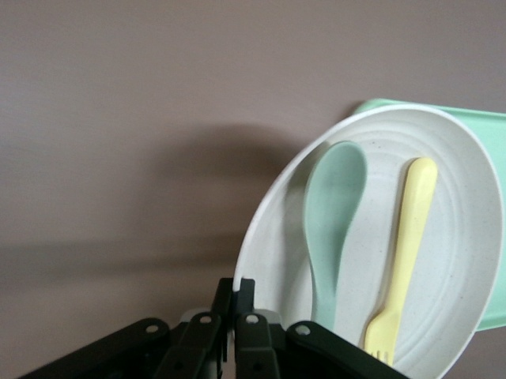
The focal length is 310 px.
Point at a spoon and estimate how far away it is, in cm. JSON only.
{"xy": [336, 181], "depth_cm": 16.5}
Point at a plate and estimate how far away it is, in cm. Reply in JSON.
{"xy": [459, 254], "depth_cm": 22.3}
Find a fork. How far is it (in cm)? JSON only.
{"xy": [382, 331], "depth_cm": 20.6}
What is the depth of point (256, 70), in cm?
25.6
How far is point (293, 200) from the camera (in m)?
0.170
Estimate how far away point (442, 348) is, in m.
0.214
